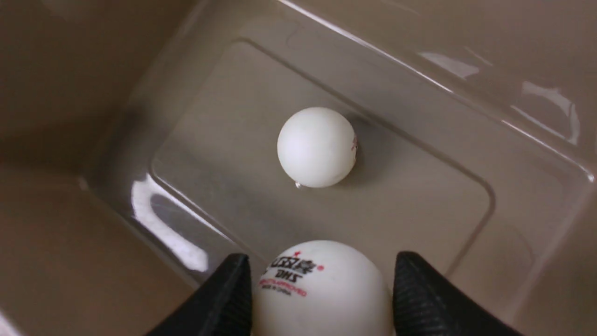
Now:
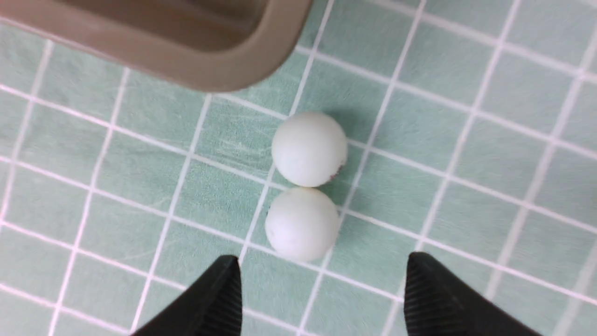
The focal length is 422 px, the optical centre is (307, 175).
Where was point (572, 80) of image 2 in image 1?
out of view
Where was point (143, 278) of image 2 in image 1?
out of view
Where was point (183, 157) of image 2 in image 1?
out of view
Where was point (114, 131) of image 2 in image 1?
out of view
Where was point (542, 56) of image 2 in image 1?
out of view
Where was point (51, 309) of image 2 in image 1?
out of view
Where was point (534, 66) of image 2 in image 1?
out of view
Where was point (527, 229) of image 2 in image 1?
out of view
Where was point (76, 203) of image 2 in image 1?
out of view
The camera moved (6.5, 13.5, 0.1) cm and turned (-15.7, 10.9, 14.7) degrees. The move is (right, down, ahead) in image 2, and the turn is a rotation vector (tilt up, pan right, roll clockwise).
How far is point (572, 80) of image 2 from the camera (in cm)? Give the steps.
Match in image 1: out of view, so can't triangulate
Depth ~ 24.6 cm
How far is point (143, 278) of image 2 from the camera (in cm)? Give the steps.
Match in image 1: out of view, so can't triangulate
Depth ~ 26.6 cm
